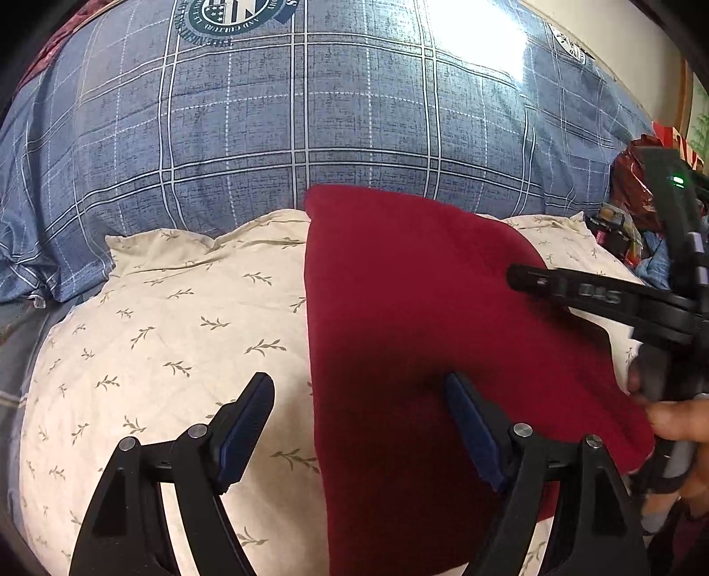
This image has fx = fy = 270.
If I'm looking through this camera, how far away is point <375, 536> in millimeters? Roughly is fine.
81 mm.
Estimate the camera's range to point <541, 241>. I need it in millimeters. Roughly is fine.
305 mm.
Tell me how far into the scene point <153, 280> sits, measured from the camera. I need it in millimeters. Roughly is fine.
220 mm.
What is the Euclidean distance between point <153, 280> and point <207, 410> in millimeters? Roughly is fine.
166 mm.
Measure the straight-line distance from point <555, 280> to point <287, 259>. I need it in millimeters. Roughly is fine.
214 mm.
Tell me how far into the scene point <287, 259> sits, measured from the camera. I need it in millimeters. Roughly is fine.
241 mm.
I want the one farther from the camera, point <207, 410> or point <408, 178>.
Point <408, 178>.
